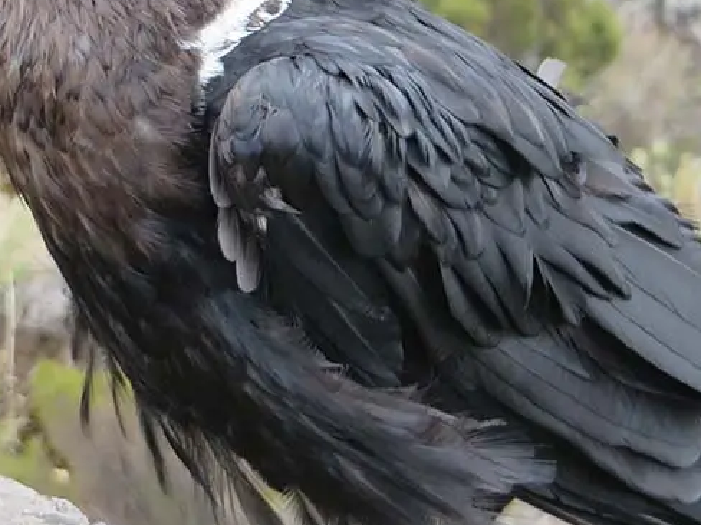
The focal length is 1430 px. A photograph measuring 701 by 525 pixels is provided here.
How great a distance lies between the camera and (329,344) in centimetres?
229

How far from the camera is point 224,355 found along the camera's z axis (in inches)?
87.6

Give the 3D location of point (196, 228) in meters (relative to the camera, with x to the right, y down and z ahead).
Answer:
(-0.24, -0.05, 2.21)

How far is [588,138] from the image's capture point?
264 centimetres

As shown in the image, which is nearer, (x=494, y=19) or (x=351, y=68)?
(x=351, y=68)

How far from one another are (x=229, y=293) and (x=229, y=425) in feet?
0.81

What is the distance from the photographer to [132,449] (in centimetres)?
405

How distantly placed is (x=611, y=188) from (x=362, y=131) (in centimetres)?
63

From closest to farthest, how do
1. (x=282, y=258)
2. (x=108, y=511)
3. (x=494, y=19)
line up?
(x=282, y=258)
(x=108, y=511)
(x=494, y=19)

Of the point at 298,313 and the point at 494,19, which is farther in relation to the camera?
the point at 494,19

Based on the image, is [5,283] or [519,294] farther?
[5,283]

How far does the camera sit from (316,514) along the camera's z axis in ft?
8.35

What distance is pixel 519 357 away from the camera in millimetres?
2401

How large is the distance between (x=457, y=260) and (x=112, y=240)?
0.54 metres

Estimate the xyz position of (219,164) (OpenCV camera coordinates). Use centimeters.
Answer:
(-19, -15, 213)

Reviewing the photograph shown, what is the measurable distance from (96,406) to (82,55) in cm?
208

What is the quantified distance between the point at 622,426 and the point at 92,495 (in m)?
2.00

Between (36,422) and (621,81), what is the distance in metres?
4.36

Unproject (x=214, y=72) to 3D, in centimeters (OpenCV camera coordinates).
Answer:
(-21, -30, 225)

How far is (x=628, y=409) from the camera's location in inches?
96.9

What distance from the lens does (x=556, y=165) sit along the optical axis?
96.5 inches

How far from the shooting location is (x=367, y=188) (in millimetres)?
2176

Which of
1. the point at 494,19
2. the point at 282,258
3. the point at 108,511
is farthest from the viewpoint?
the point at 494,19
